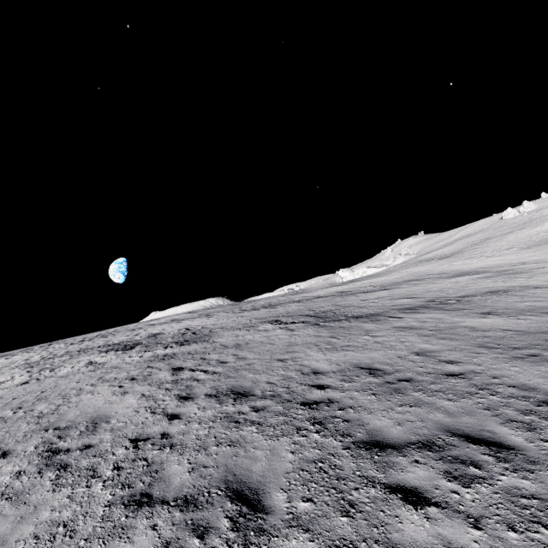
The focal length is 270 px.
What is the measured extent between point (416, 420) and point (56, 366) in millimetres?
24789

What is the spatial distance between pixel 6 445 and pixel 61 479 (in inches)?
141

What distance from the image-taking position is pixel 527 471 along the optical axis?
13.1 ft

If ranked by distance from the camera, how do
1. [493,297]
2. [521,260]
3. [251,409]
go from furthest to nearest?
1. [521,260]
2. [493,297]
3. [251,409]

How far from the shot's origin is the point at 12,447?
23.6 feet

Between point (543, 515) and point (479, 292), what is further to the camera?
point (479, 292)

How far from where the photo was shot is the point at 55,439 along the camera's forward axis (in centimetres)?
719

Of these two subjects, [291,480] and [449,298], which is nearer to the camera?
[291,480]

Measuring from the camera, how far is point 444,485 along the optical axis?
3938 millimetres

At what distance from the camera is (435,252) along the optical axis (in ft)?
218

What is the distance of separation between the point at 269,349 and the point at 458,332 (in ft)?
26.8

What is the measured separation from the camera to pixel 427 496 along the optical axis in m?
3.81

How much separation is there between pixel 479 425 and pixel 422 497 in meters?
2.31

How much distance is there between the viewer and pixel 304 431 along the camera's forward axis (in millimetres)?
5805

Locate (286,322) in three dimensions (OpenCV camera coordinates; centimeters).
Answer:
(92, 358, 2030)

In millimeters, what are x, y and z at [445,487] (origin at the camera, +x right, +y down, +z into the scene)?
(2448, 3046, 3906)

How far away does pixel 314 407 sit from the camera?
6789 millimetres

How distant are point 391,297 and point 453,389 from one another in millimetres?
18516

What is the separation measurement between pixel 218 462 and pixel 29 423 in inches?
304

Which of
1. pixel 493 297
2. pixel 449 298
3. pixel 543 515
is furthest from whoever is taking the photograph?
pixel 449 298

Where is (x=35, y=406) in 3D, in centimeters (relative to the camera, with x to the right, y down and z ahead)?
(-910, 505, 1046)

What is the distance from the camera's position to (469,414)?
5582 millimetres

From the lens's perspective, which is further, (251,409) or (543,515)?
(251,409)
